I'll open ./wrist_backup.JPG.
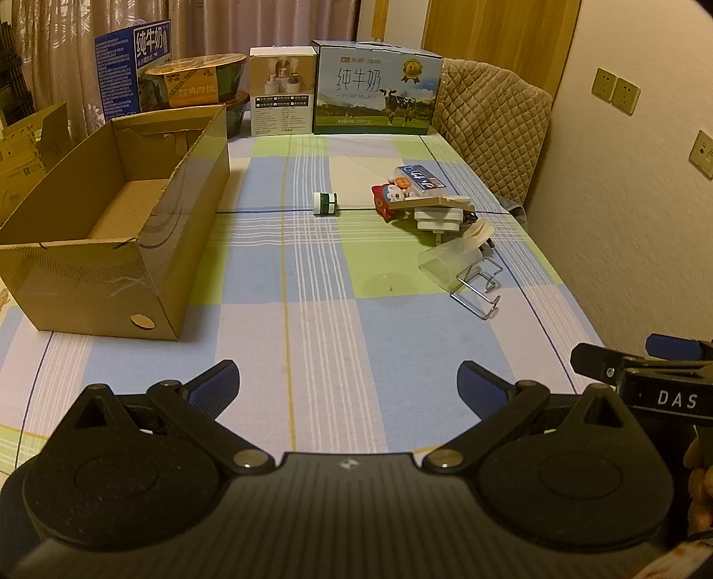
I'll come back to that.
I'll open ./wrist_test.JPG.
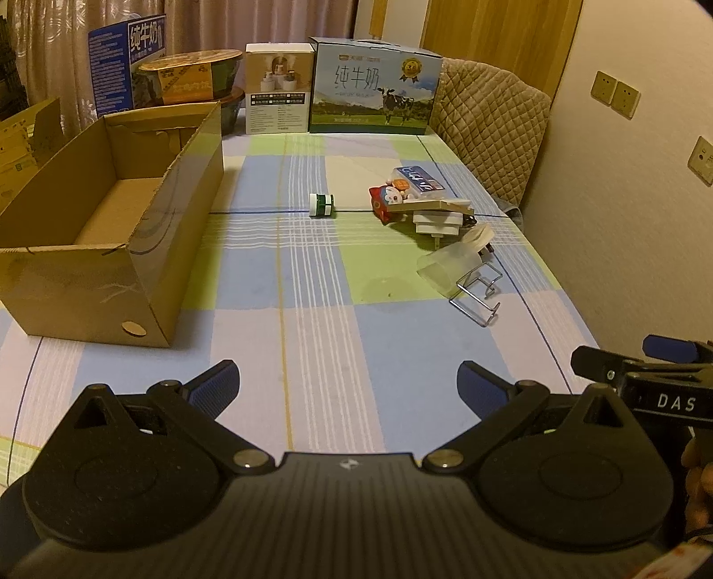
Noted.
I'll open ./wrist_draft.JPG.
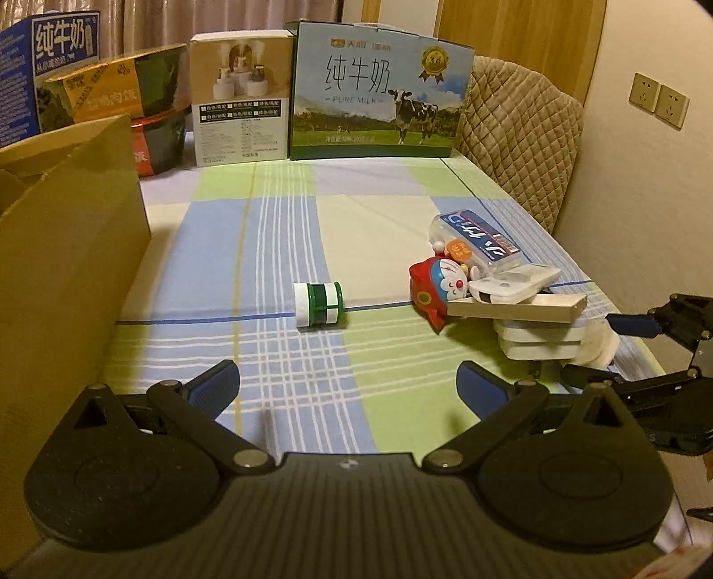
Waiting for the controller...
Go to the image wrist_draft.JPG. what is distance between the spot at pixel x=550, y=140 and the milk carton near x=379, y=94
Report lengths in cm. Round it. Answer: ~49 cm
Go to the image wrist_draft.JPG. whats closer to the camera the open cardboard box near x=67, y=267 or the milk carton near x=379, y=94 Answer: The closer one is the open cardboard box.
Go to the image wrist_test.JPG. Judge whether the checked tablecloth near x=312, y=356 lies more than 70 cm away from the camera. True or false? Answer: False
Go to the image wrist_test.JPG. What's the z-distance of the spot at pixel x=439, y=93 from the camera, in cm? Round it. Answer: 72 cm.
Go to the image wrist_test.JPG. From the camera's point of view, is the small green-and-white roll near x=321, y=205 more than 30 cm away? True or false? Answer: True
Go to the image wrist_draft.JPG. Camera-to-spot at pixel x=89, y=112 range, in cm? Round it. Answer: The spot at pixel x=89, y=112 sits about 27 cm away.
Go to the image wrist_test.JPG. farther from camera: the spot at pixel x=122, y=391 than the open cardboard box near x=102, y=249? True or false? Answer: True
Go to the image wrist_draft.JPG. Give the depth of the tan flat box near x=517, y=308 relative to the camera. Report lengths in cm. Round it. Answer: It's 19 cm away.
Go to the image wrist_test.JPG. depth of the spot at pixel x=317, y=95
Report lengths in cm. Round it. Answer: About 59 cm from the camera.
